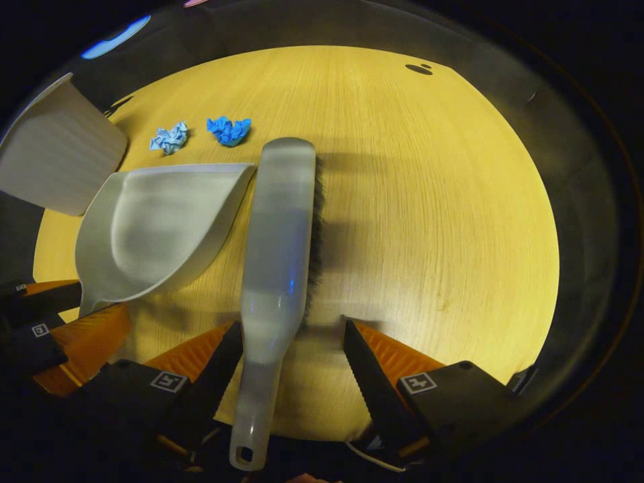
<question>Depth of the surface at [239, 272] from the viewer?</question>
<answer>About 15.5 cm</answer>
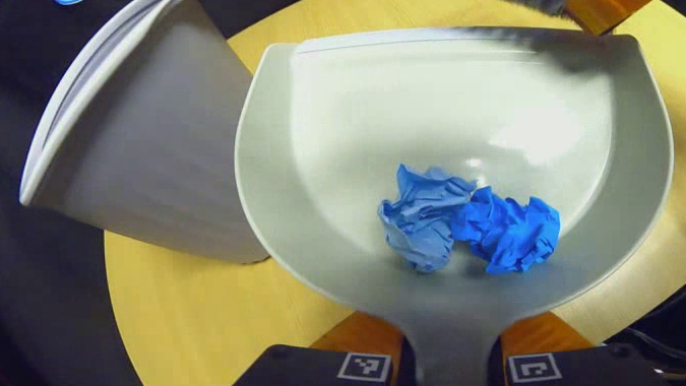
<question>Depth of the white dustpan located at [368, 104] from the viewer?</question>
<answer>About 16.9 cm</answer>
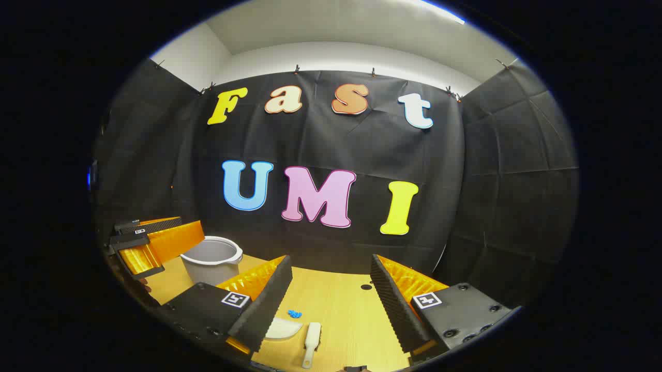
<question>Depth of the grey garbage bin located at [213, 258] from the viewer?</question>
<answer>About 32.1 cm</answer>
